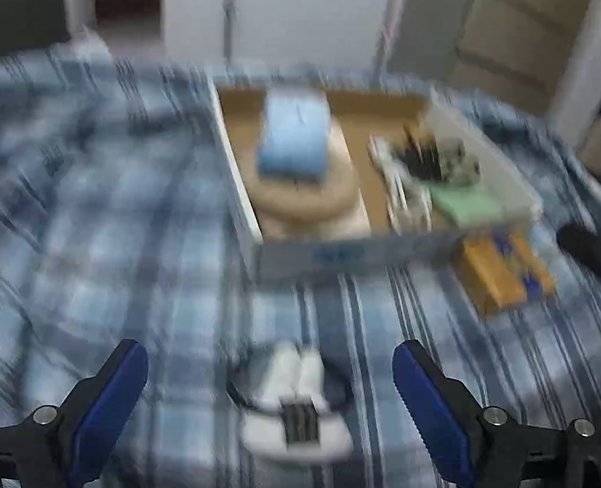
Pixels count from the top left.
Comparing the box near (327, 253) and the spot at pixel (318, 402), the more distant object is the box near (327, 253).
